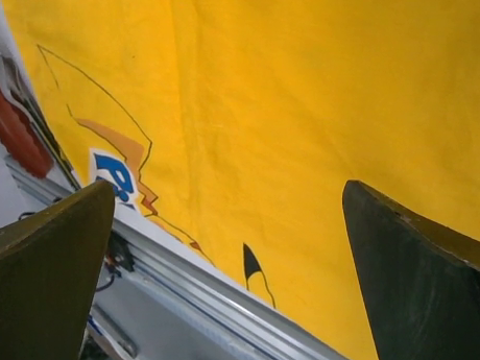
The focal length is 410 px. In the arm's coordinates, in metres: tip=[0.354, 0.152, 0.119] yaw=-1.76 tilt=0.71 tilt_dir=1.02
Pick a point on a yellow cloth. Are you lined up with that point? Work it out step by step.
Yellow cloth: at (290, 38)
Going straight down, the gripper lands at: (350, 81)
Error right in the image ≈ -0.037 m
Error up in the image ≈ 0.013 m
Image right, in the arm's axes = (cos(yaw), sin(yaw)) = (cos(-1.76), sin(-1.76)) = (-0.188, -0.982)
Image up, in the arm's axes = (-sin(yaw), cos(yaw)) = (0.982, -0.188)
Move = error right * image right + error up * image up = -0.037 * (-0.188, -0.982) + 0.013 * (0.982, -0.188) = (0.020, 0.034) m
Target = tip + move = (0.354, 0.152) + (0.020, 0.034) = (0.374, 0.186) m
Length of the move = sqrt(0.020^2 + 0.034^2) = 0.039 m
Lined up (within 0.02 m)? 0.039 >= 0.02, so no
